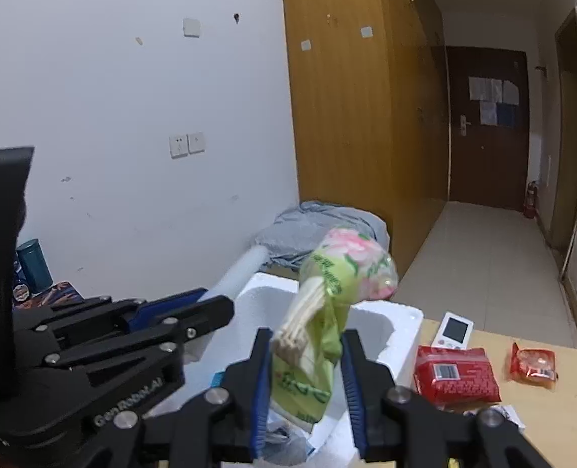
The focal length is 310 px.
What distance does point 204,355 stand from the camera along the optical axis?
244mm

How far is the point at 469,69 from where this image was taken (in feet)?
9.516

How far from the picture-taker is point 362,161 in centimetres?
158.6

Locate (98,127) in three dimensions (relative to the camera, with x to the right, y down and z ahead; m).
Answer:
(-0.652, -0.377, 0.865)

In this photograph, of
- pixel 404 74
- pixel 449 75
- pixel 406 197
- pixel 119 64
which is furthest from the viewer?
pixel 449 75

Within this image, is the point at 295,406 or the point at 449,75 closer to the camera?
the point at 295,406

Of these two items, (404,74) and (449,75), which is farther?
(449,75)

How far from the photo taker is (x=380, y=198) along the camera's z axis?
1.600 m

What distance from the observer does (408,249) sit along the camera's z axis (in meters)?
2.011

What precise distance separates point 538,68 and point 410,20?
215.5 cm

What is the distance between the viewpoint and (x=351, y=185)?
5.497 feet

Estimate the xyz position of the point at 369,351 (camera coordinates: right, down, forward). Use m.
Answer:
(0.068, 0.099, 0.239)

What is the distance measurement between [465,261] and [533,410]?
2.172 metres

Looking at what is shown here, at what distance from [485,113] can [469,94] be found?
1.003 feet

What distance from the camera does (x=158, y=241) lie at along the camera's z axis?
1139 millimetres

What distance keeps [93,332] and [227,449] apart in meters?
0.125

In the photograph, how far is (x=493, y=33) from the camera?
2.514m

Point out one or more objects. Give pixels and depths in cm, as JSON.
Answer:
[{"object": "green tissue pack", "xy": [331, 313], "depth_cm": 10.1}]
